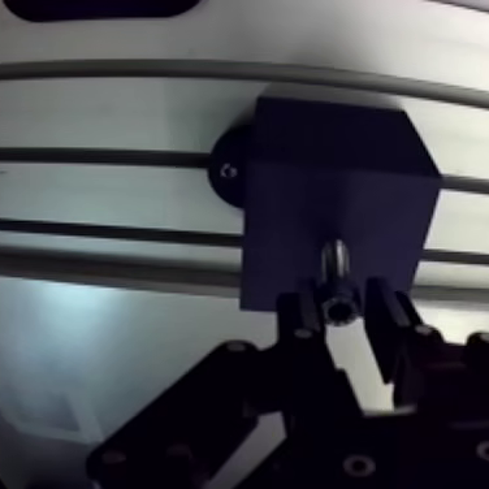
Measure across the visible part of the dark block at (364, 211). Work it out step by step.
Real span ≈ 7.3 cm
Endpoints: (246, 202), (430, 216)
Apparent span = √((430 − 246)² + (216 − 202)²) = 185 px
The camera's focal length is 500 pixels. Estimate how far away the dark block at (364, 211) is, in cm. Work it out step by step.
Depth = focal length × real span / apparent span = 500 × 7.3 / 185 = 19.7 cm
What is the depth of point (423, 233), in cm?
19.3
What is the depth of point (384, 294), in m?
0.161
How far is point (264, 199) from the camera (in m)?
0.188
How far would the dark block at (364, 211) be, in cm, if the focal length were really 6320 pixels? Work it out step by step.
Depth = focal length × real span / apparent span = 6320 × 7.3 / 185 = 249.4 cm
